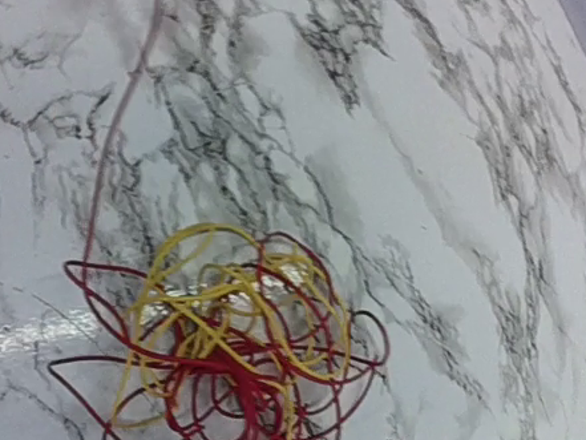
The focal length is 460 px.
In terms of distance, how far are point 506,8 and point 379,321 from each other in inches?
12.04

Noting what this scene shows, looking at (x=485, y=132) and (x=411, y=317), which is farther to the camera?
(x=485, y=132)

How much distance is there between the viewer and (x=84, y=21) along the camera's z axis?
212 millimetres

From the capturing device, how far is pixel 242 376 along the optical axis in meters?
0.193

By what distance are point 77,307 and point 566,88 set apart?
0.424m

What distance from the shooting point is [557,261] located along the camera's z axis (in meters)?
0.307

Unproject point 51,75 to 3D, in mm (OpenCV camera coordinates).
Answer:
(-120, -74, 200)

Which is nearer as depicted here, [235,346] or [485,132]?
[235,346]

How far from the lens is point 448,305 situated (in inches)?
10.19

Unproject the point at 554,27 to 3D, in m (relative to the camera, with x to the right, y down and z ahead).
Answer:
(0.264, -0.193, 0.382)

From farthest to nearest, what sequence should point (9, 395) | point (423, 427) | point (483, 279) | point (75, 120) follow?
1. point (483, 279)
2. point (423, 427)
3. point (75, 120)
4. point (9, 395)

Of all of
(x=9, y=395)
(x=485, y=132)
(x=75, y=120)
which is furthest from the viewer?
(x=485, y=132)

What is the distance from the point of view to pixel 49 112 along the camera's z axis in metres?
0.197

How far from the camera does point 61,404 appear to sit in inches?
6.81

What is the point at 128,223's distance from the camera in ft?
0.660

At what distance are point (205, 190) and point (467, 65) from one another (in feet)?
0.715

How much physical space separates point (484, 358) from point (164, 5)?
0.282 metres

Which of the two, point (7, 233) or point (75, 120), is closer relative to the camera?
point (7, 233)

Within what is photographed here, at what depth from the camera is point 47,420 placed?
16.9 cm

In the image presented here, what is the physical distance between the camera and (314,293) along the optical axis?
228mm

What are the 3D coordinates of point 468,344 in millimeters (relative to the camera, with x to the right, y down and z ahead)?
(108, 75, 260)

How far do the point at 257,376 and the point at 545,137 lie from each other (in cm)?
29.3

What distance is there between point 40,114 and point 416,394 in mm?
247
